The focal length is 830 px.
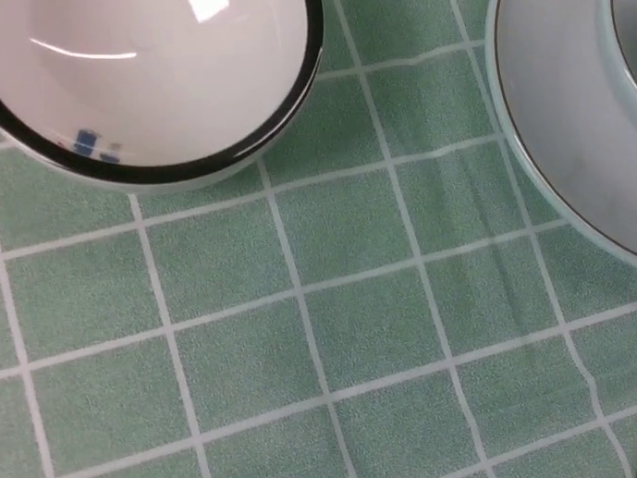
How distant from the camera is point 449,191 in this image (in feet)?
1.055

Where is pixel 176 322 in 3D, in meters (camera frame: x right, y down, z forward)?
(-0.050, 0.029, 0.297)

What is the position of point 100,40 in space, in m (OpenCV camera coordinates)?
(-0.073, -0.067, 0.291)

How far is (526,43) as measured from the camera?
32.8 centimetres

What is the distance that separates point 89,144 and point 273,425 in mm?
112

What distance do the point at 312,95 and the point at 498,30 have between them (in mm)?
76

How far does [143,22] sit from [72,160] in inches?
2.70

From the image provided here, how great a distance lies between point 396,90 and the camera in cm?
32.9

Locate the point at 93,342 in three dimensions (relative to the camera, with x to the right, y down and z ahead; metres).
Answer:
(-0.076, 0.036, 0.292)

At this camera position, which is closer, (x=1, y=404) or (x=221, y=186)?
(x=1, y=404)

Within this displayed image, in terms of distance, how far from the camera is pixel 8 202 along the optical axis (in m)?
0.302

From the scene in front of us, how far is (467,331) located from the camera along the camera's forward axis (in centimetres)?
30.9

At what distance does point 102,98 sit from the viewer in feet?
0.925

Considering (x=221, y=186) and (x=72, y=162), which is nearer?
(x=72, y=162)

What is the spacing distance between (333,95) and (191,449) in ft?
0.465

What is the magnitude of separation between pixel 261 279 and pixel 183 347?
0.036 meters

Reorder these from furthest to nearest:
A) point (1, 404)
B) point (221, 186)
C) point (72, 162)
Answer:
point (221, 186) → point (1, 404) → point (72, 162)

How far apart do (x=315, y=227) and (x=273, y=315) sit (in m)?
0.037

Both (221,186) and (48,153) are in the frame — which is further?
(221,186)

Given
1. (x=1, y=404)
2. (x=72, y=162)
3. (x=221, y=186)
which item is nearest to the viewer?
(x=72, y=162)

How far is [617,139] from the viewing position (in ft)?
1.054

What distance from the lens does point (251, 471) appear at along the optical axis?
0.287 m

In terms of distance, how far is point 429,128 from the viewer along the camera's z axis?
1.077ft
